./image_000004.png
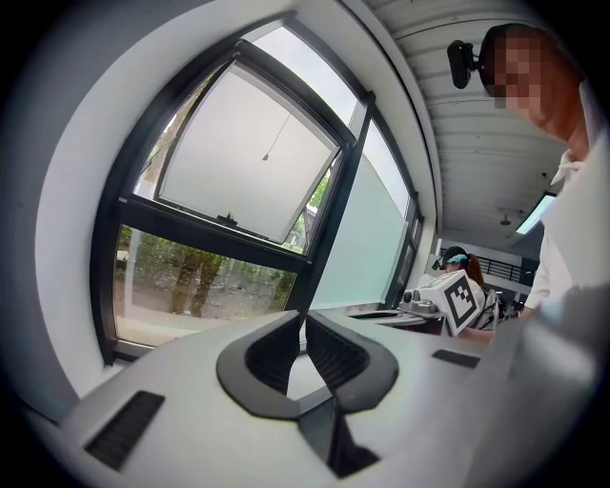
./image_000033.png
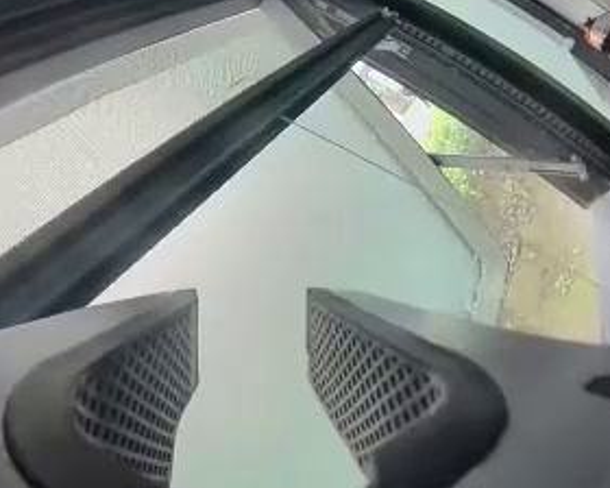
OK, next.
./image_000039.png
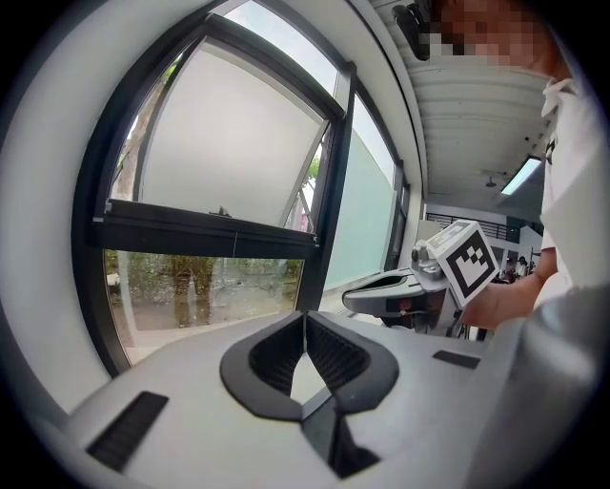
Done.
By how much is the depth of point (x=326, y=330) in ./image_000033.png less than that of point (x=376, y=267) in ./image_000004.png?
144.4 cm
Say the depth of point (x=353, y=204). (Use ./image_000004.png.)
approx. 105.9 cm
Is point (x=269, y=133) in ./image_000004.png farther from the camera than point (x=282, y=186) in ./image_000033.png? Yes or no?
yes
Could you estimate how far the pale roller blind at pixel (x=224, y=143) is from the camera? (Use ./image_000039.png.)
approx. 52.8 cm
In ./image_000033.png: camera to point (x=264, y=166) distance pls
approx. 45.3 cm
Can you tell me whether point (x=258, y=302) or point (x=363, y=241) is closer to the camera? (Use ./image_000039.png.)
point (x=258, y=302)
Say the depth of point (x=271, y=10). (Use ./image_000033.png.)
approx. 52.9 cm
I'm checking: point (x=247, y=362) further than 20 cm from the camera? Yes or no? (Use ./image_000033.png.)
yes
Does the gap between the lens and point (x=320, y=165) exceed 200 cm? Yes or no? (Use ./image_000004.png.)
no
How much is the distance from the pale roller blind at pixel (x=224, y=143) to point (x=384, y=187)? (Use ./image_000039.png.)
approx. 177.2 cm
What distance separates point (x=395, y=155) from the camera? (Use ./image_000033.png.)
approx. 65.6 cm
